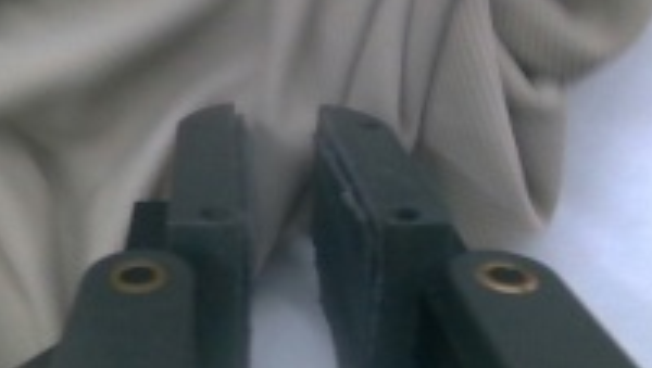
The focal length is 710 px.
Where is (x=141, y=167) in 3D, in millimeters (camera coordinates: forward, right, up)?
(98, -26, 2)

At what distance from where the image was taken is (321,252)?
0.299 ft

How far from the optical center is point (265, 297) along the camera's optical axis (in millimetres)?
99

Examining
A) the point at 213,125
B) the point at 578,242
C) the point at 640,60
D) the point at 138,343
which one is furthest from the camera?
the point at 640,60

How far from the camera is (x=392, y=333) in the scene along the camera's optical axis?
0.076 meters

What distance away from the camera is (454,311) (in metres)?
0.069

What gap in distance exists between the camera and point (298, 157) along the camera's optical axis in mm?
100

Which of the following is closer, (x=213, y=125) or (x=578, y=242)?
(x=213, y=125)

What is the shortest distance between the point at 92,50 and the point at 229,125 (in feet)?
0.087

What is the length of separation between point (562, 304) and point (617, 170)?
0.244ft

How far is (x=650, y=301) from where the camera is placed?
12.7cm

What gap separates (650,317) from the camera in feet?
0.414

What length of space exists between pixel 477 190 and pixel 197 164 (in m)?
0.041

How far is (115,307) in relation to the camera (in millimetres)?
65

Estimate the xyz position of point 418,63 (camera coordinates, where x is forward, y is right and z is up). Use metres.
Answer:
(0.111, 0.014, 0.019)

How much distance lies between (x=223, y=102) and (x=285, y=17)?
1.7 cm

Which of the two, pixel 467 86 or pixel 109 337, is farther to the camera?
pixel 467 86

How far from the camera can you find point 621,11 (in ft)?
0.376

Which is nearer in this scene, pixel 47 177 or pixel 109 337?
pixel 109 337

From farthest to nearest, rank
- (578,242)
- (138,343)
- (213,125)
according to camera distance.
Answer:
(578,242), (213,125), (138,343)

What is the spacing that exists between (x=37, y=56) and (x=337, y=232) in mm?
54

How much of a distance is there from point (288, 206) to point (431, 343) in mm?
33

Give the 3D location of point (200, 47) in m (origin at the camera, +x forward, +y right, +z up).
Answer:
(0.110, -0.020, 0.022)
